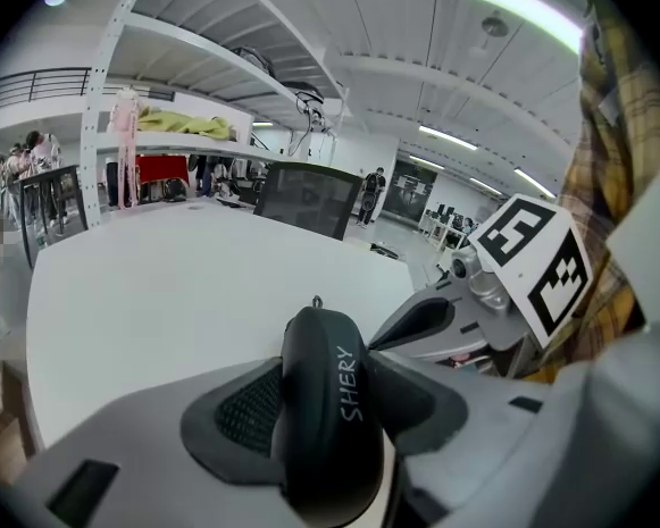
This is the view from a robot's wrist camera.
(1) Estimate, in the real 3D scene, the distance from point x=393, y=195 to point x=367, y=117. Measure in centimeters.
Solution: Approximately 230 centimeters.
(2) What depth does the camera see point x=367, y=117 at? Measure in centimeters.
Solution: Approximately 349 centimeters.
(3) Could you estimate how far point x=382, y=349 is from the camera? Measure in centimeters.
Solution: Approximately 14 centimeters.
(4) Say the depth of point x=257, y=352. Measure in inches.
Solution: Approximately 6 inches.
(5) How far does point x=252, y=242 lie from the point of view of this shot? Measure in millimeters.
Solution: Approximately 359 millimeters.
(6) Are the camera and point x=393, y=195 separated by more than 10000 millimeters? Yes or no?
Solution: No.
